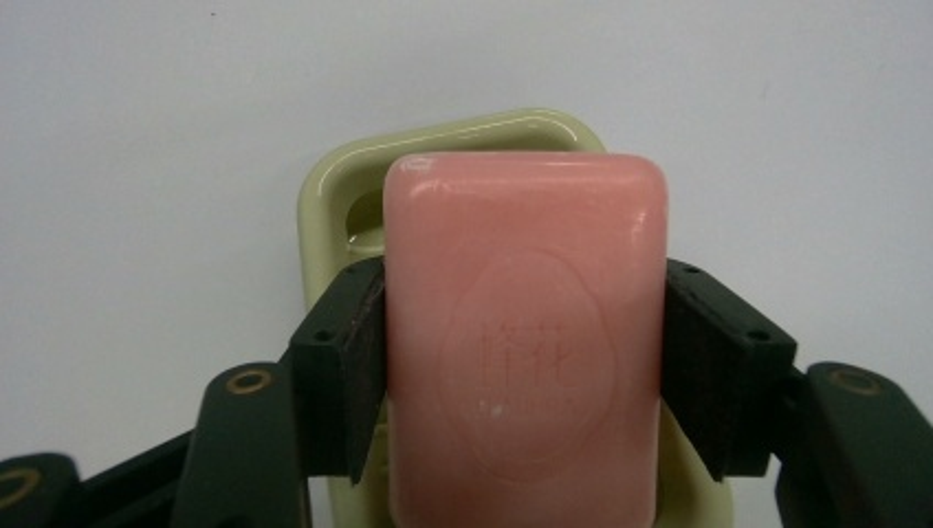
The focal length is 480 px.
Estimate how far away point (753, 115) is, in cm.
17.1
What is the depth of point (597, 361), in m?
0.081
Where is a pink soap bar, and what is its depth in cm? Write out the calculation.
Location: (527, 232)
Opposite edges: (390, 339), (659, 339)
Size in the image = 659 - 390 = 269 px
Actual size ~ 4.7 cm
Depth = focal length * actual size / size in the image = 480 * 4.7 / 269 = 8.4 cm
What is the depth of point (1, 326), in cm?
14.6
